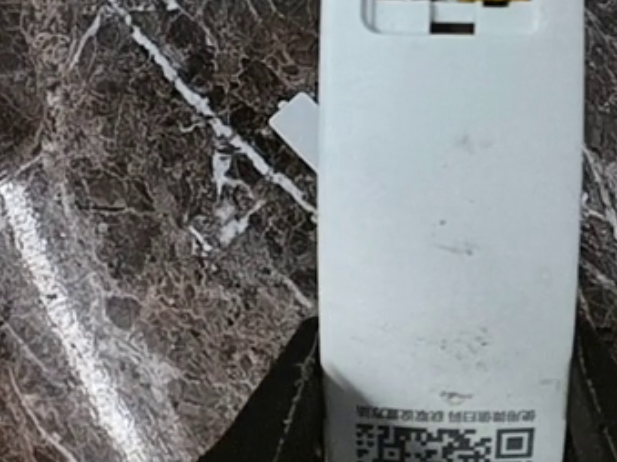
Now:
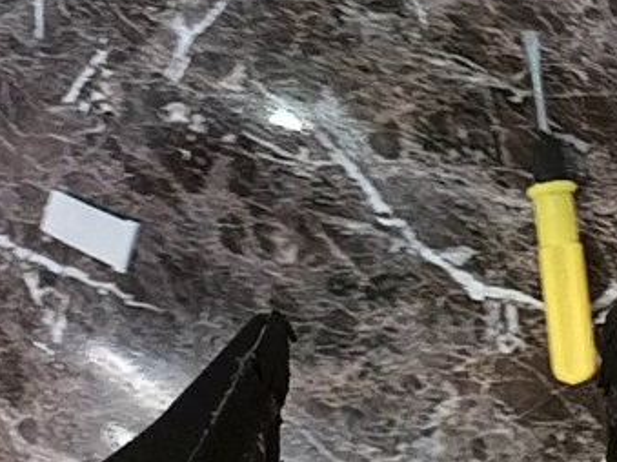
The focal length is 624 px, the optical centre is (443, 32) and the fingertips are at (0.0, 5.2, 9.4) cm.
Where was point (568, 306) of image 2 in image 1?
out of view
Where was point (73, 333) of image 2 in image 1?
[251, 242]
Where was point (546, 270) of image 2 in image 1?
out of view
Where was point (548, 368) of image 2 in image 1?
out of view
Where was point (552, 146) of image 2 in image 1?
out of view
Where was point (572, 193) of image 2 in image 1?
out of view
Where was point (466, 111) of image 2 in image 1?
out of view
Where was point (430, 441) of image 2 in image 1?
out of view
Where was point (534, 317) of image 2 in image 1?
out of view
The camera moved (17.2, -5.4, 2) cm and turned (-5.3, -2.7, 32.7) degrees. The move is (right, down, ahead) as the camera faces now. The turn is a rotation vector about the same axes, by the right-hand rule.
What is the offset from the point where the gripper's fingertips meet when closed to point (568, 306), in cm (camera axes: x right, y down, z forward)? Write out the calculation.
Match in image 1: out of view, so can't triangulate
Estimated depth ~ 21.8 cm
Right of the camera ~ 4.8 cm
Down from the camera ~ 10.4 cm
From the fingertips = (right, down, depth) - fingertips = (4.8, 10.4, 21.8) - (0.0, 5.2, 9.4) = (4.8, 5.2, 12.4) cm
Would the fingertips close on that exact spot? no
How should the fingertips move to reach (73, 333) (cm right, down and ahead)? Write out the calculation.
Match in image 1: (251, 242)
Lens distortion: too large to triangulate
Estimated depth ~ 25.4 cm
Right of the camera ~ -18.8 cm
Down from the camera ~ 15.4 cm
From the fingertips = (right, down, depth) - fingertips = (-18.8, 15.4, 25.4) - (0.0, 5.2, 9.4) = (-18.8, 10.2, 16.0) cm
Would the fingertips close on that exact spot? no
